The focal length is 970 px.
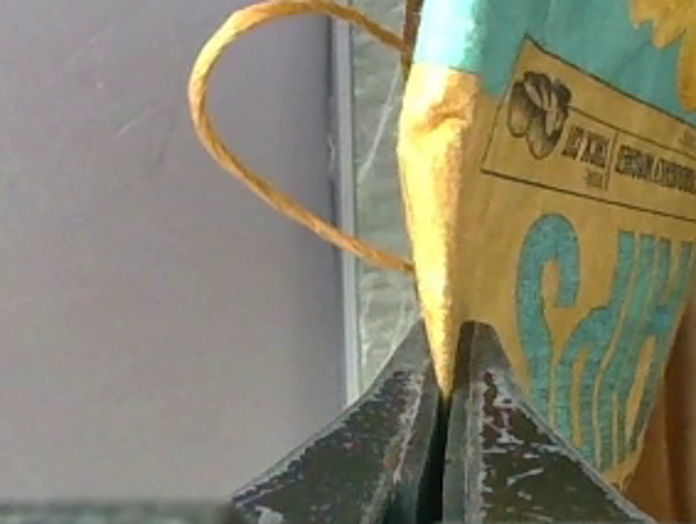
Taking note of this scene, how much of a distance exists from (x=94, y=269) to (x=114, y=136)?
0.214 feet

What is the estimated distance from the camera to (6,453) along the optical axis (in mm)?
400

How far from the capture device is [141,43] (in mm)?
497

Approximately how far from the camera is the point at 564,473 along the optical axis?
86mm

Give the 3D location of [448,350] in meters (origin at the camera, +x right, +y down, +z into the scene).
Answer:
(0.013, 0.011, 0.122)

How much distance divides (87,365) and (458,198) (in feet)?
1.13

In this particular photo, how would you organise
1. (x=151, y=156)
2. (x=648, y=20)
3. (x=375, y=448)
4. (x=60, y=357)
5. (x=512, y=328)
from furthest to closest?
(x=151, y=156) > (x=60, y=357) > (x=648, y=20) > (x=512, y=328) > (x=375, y=448)

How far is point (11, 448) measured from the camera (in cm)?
40.3

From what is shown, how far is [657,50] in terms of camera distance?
7.29 inches

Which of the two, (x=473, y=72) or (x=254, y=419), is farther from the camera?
(x=254, y=419)

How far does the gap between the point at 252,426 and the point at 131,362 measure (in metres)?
0.10

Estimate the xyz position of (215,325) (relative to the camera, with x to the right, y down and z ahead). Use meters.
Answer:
(-0.067, 0.033, 0.521)

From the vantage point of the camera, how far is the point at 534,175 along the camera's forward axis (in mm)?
151

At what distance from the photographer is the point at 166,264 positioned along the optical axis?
19.39 inches

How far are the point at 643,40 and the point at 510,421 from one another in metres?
0.11

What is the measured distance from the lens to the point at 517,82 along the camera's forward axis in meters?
0.14

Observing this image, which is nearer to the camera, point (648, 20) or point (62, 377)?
point (648, 20)

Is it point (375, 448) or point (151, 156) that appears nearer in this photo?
point (375, 448)

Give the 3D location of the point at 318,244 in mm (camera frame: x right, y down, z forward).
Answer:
(-17, -11, 616)

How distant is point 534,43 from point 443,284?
0.141 ft

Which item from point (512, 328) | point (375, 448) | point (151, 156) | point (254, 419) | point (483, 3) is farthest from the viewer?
point (254, 419)

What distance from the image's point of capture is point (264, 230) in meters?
0.57

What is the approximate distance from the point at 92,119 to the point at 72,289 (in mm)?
80
